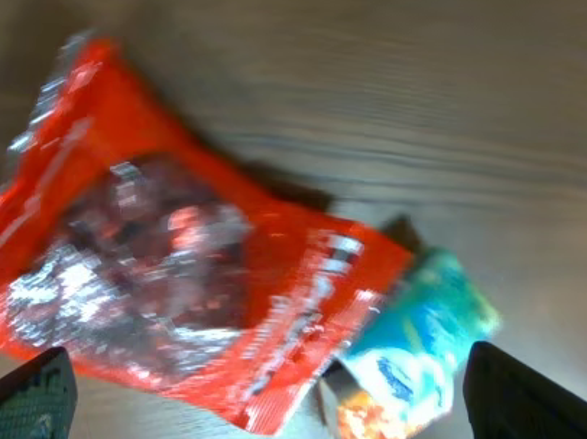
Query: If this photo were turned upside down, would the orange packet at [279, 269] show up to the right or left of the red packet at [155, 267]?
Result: left
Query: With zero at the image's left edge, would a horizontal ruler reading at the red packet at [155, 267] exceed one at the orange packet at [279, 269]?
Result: no
